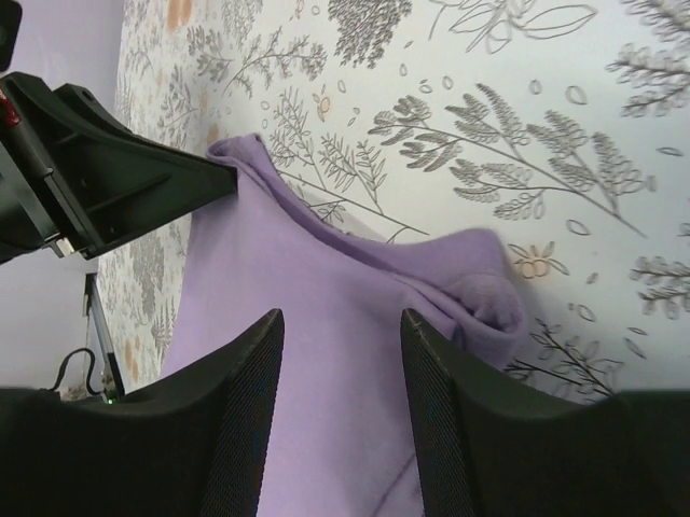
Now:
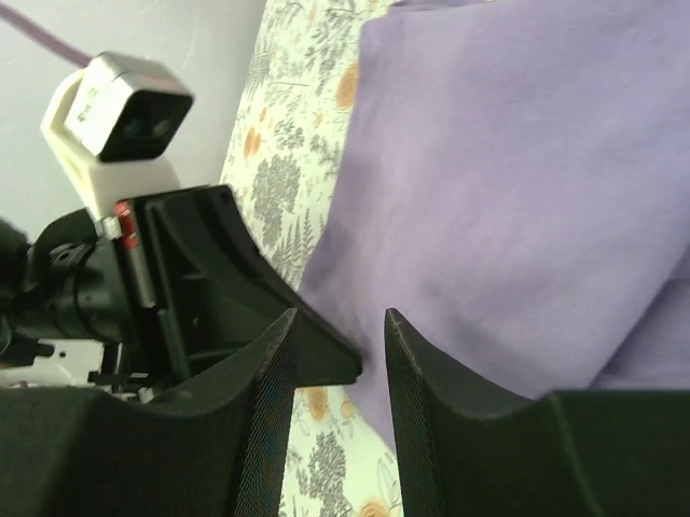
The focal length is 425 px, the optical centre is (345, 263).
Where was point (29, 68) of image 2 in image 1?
out of view
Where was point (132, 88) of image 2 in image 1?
out of view
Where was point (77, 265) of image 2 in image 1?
out of view
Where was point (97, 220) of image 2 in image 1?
out of view
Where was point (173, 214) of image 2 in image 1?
moved
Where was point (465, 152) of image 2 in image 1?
hidden
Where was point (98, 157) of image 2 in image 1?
out of view
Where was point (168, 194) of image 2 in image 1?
moved
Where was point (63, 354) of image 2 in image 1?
out of view
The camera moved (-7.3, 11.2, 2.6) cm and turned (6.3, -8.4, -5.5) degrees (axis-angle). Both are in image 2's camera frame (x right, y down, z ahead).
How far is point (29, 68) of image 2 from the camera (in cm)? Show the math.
In image 1: out of view, so can't triangulate
Depth ≈ 59.2 cm
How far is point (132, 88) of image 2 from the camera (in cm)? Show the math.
In image 1: out of view, so can't triangulate
Depth ≈ 16.9 cm
